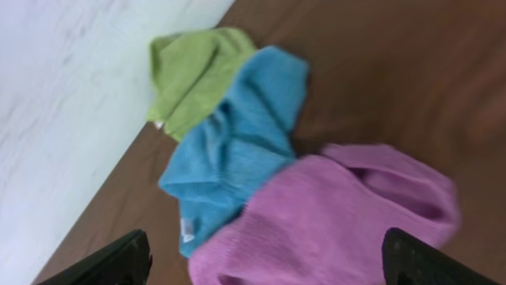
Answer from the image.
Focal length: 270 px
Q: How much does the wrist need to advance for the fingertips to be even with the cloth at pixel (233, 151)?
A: 16.2 centimeters
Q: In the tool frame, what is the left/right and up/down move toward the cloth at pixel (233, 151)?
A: left 2.8 centimeters and down 3.7 centimeters
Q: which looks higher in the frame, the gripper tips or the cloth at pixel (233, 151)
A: the cloth at pixel (233, 151)
